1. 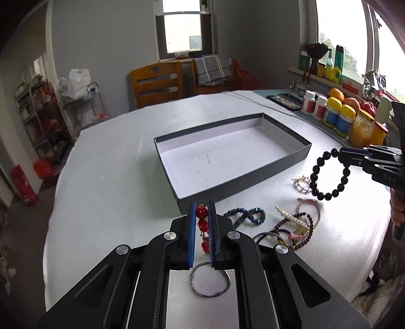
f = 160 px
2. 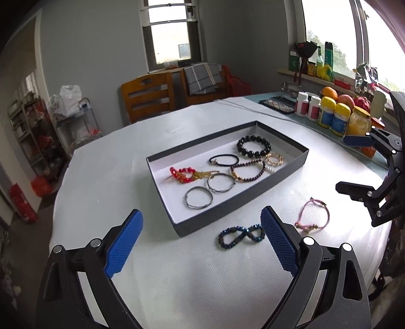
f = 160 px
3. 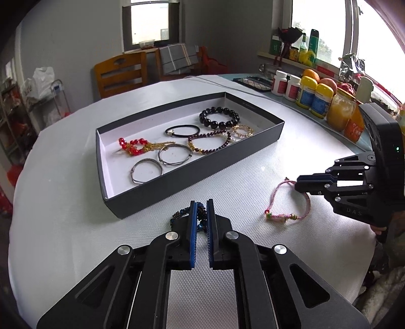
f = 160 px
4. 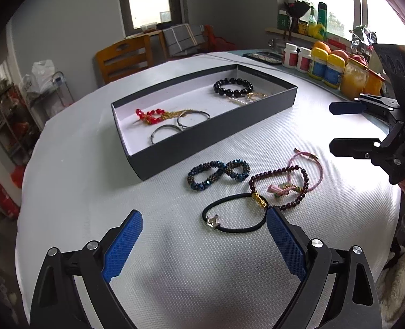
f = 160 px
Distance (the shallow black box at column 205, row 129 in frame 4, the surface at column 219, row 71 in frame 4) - 22 centimeters
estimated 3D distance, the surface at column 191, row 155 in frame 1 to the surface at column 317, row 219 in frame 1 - 26 centimeters
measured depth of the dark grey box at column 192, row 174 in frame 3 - 18 centimeters
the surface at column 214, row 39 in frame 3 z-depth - 107 centimeters
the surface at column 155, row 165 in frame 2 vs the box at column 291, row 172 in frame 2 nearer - The box at column 291, row 172 in frame 2
